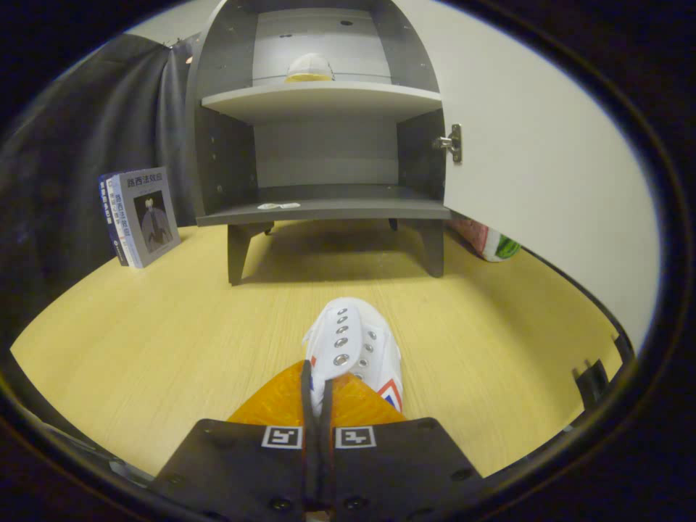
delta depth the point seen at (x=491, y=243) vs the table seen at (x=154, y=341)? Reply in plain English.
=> The extra depth of the point seen at (x=491, y=243) over the table seen at (x=154, y=341) is 19.5 centimeters.
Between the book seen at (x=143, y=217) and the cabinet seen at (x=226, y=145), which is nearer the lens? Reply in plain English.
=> Checking the cabinet seen at (x=226, y=145) against the book seen at (x=143, y=217), the one with less depth is the cabinet.
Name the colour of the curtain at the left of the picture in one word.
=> Black
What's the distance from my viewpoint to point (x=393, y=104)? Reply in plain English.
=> Seen from the camera, point (x=393, y=104) lies at a depth of 28.8 centimeters.
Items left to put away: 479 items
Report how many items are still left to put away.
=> 479 items
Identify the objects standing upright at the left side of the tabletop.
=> They are books.
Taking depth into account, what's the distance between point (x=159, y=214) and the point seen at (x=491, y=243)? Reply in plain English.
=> The distance separating point (x=159, y=214) and the point seen at (x=491, y=243) is roughly 71.8 centimeters.
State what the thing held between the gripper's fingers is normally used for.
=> Wearing on a foot
